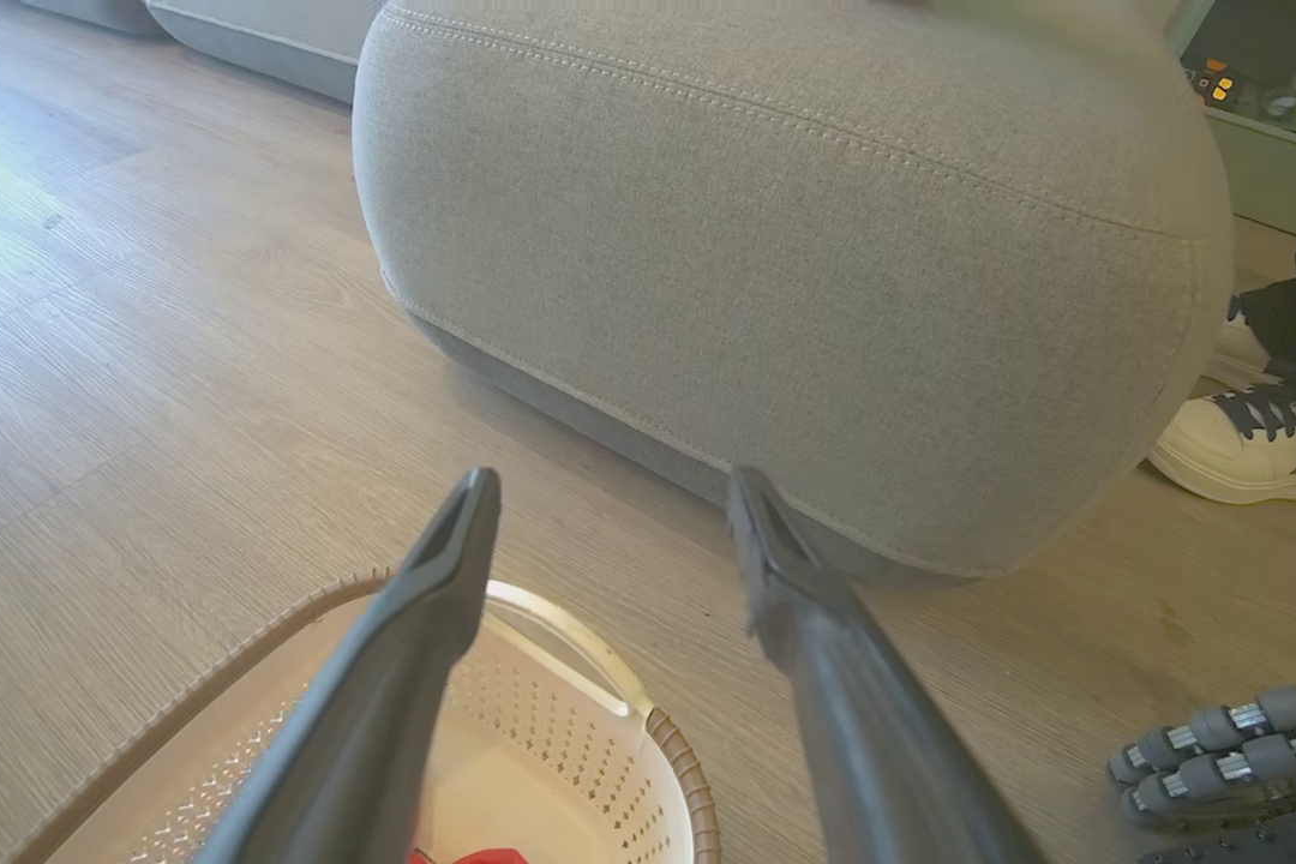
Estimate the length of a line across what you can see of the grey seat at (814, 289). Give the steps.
True size ~ 55.7 cm
Edge pixels: (389, 289), (1231, 289)
Size in pixels = 1231 - 389 = 842 px
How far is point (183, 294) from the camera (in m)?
0.687
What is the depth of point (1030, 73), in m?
0.291
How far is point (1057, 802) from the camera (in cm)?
38.7
